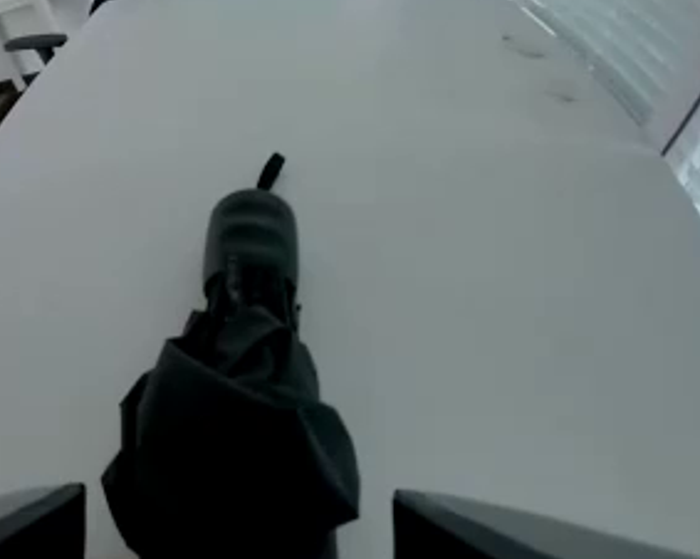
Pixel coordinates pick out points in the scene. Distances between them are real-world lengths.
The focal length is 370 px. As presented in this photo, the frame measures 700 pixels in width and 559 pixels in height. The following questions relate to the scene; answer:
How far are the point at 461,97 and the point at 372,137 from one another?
0.104 m

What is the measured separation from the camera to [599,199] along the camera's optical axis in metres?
0.259

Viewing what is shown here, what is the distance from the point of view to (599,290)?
213 millimetres

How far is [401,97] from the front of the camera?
288 millimetres

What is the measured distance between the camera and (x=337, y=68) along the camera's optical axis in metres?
0.304

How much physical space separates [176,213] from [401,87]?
0.210 meters

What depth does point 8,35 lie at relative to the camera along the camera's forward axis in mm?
1082

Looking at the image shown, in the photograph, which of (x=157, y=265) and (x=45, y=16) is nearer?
(x=157, y=265)

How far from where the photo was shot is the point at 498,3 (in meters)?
0.478

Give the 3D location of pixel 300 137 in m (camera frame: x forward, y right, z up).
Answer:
(0.247, -0.031, 0.097)

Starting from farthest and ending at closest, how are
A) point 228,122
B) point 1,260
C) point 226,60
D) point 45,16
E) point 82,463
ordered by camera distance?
1. point 45,16
2. point 226,60
3. point 228,122
4. point 1,260
5. point 82,463

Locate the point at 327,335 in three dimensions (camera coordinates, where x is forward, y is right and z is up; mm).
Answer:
(173, -10, -26)

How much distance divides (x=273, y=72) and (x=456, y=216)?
0.638 feet

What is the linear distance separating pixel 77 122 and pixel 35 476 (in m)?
0.265

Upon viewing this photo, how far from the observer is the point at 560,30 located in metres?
0.460

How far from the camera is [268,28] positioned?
341mm

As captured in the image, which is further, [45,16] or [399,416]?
[45,16]
